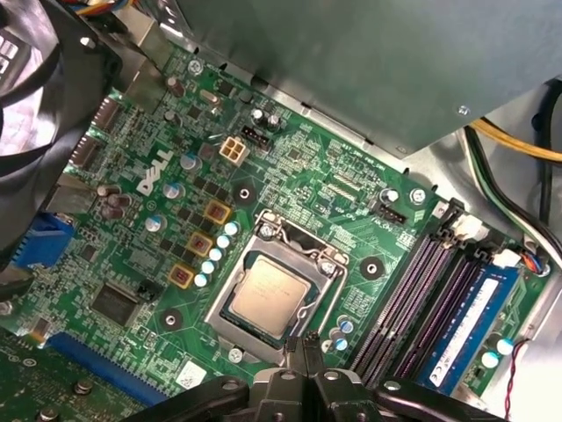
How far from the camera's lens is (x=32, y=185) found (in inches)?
5.02

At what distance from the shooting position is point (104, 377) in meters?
0.17

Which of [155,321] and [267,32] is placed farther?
[155,321]

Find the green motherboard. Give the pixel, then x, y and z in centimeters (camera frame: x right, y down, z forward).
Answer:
[132,263], at (-7.8, 2.5, 18.0)

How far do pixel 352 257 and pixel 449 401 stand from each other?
0.09m

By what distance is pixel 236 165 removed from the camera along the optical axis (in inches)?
6.98

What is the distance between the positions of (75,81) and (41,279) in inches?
4.50

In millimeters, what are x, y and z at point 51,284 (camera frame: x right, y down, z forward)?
(-121, 36, 180)

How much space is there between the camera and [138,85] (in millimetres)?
158

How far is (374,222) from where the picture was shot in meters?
0.18

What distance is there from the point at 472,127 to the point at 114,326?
0.20 meters

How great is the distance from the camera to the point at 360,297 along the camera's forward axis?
0.582 ft

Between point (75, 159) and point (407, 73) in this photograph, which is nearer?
point (407, 73)

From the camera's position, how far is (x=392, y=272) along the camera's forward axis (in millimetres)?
177

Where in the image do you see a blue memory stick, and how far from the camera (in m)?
[465, 325], 0.156 m

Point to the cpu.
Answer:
(270, 297)

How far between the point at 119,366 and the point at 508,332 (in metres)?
0.20

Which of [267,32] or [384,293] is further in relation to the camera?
[384,293]

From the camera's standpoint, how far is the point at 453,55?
0.09 m

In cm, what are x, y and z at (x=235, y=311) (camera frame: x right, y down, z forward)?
(-2.3, 4.8, 17.4)

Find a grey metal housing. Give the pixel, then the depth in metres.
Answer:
[370,62], 0.117 metres
